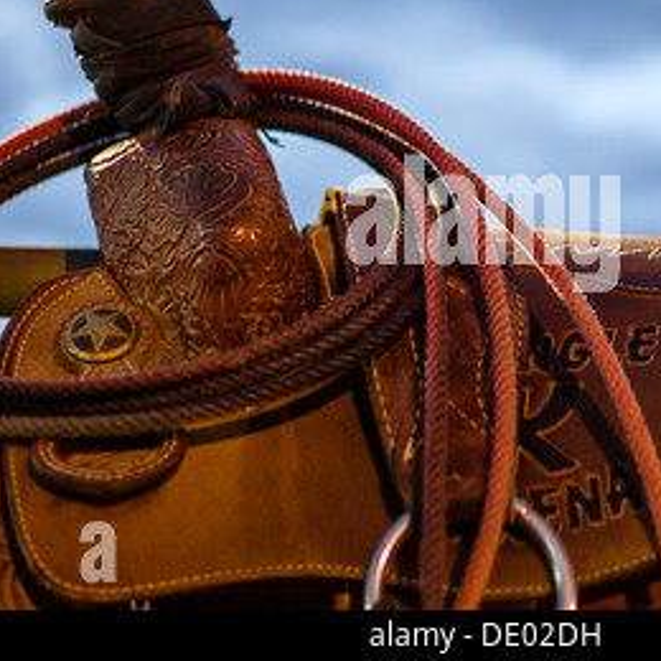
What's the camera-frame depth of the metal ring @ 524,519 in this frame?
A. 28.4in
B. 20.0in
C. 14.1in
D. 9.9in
A. 28.4in

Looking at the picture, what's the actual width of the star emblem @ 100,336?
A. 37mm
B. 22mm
A. 37mm

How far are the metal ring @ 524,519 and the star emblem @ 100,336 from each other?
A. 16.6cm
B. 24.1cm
B. 24.1cm

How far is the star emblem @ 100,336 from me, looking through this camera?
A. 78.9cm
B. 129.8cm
A. 78.9cm

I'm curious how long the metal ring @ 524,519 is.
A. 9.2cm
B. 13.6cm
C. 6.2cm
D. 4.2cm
A. 9.2cm

